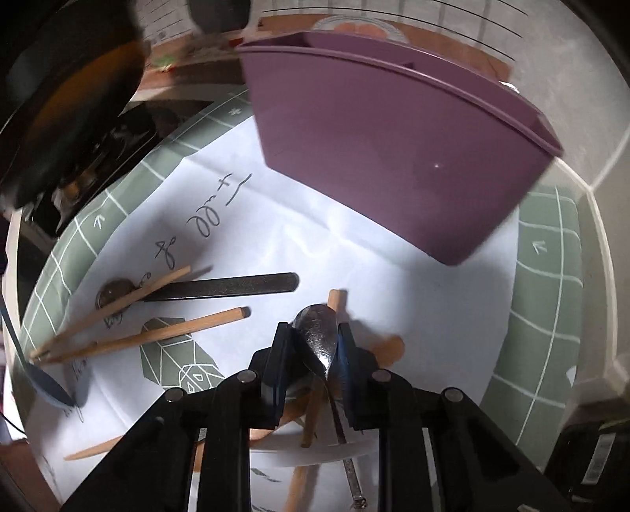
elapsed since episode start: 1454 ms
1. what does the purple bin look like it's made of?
Plastic
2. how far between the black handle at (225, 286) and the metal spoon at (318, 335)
My estimate is 6.7 cm.
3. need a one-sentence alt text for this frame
A black gripper holds a spoon over a cluttered table with scattered utensils and a purple bin.
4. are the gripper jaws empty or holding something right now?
They're closed around a metal spoon.
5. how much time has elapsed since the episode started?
1454 ms
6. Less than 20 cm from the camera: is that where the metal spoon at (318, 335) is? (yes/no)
yes
